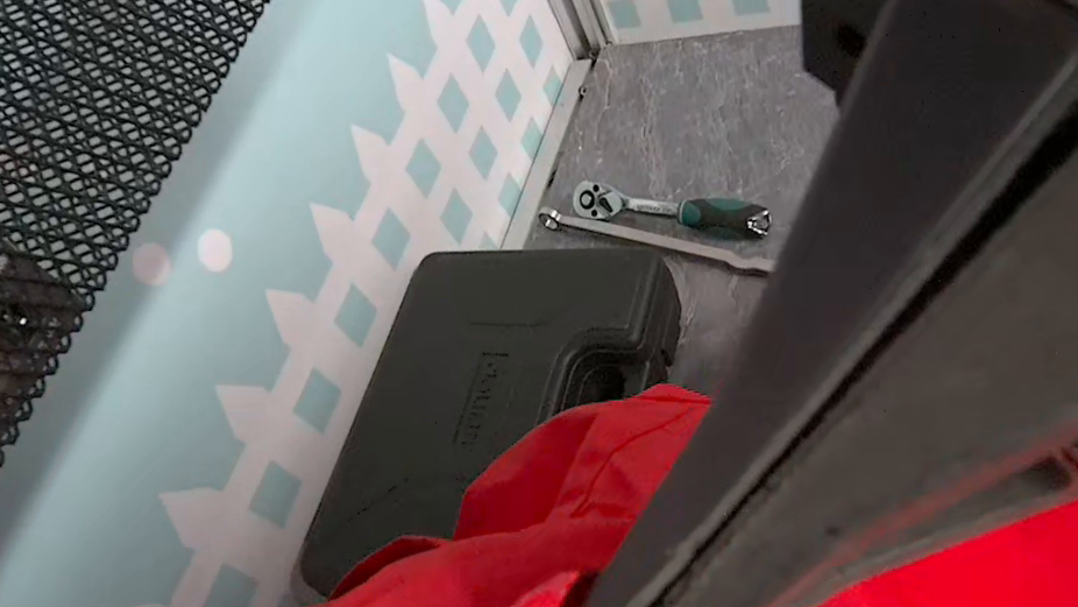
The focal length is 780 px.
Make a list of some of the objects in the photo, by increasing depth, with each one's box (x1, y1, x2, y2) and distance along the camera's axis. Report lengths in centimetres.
- black plastic tool case: [299, 248, 681, 597], 50.4 cm
- ratchet wrench: [572, 181, 771, 239], 54.0 cm

